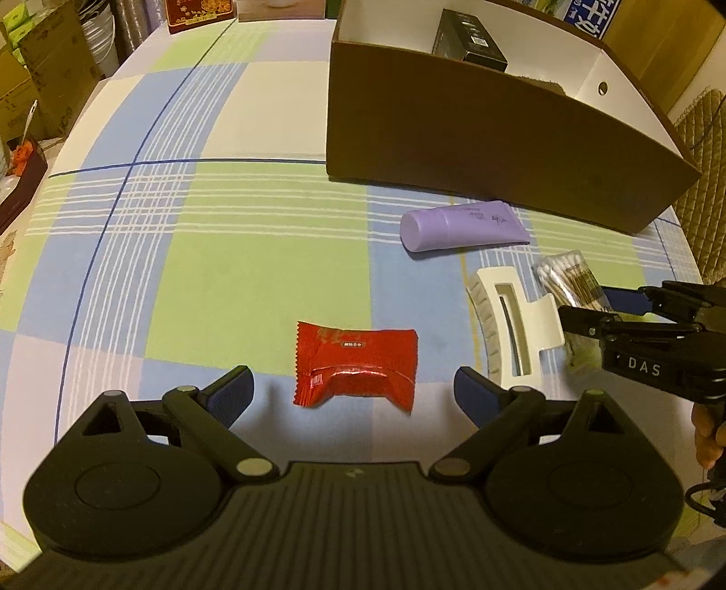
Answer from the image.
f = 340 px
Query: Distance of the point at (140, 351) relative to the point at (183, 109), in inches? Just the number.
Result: 9.9
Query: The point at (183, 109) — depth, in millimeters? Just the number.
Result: 287
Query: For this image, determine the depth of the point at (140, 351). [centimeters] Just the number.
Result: 18.9
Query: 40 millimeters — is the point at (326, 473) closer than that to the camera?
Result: No
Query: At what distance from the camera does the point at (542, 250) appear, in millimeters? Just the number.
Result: 254
